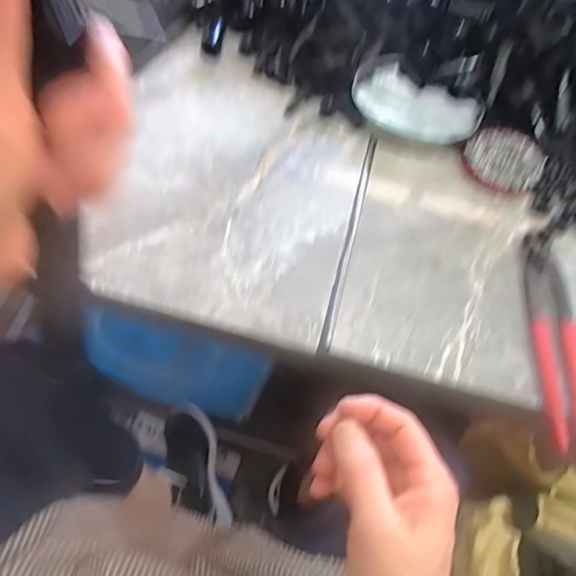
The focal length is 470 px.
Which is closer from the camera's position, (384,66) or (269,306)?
(269,306)

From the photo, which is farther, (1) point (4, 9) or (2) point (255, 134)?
(2) point (255, 134)

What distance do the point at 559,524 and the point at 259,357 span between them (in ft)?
2.334

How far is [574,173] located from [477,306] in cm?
19.5

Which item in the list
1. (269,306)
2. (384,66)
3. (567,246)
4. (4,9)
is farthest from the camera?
(384,66)

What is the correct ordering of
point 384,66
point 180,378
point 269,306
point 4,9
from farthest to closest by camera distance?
point 180,378
point 384,66
point 269,306
point 4,9

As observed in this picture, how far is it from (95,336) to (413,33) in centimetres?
94.1

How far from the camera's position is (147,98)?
1.630 feet

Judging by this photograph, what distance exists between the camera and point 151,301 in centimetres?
39.7

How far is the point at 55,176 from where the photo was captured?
0.167 meters

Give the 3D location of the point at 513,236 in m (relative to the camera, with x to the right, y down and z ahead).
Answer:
(0.218, -0.049, 0.454)

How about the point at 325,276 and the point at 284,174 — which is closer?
the point at 325,276

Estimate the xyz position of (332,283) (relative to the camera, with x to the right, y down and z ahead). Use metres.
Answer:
(0.039, -0.004, 0.416)

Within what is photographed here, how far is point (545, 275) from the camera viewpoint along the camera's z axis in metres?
0.429

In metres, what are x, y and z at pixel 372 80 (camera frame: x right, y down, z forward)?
(0.092, -0.225, 0.510)

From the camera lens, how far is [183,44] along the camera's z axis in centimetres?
54.0

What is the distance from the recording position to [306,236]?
0.437 meters

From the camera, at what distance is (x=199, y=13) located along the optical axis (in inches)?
21.60

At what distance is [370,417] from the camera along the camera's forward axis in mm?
286

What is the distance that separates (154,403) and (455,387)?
715 mm

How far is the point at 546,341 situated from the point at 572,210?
6.00 inches

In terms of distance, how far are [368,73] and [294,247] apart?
226 mm

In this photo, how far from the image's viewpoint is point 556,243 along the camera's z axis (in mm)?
451
